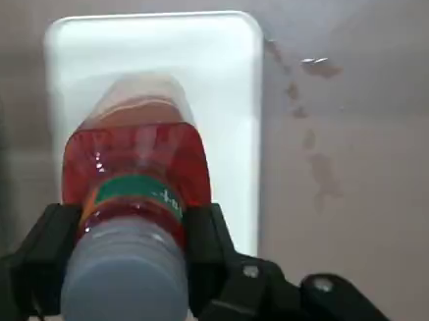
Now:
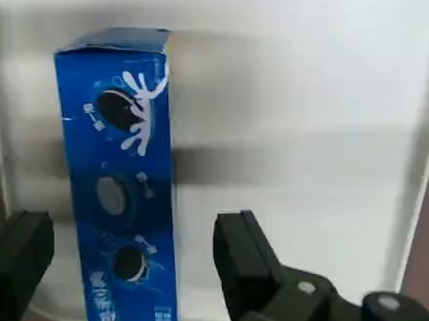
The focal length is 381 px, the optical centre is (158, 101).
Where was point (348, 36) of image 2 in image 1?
[209, 138]
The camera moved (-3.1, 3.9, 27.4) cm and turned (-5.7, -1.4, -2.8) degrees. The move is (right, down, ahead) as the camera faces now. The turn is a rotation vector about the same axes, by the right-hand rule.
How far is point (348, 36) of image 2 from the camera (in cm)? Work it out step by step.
In image 1: (209, 138)
Lens distortion: small
Without the rotation = (209, 138) rotated by (5.7, 1.4, 2.8) degrees = (217, 103)
Parallax in x = 217 − 348 = -131 px
Pixels from centre = 217 − 158 = 59 px
Depth = (focal length × move right − pixels from centre × move ahead) / parallax = (381 × (-3.1) − 59 × 27.4) / (-131) = (-1181.1 − 1616.6) / (-131) = -2797.7 / (-131) = 21.4 cm
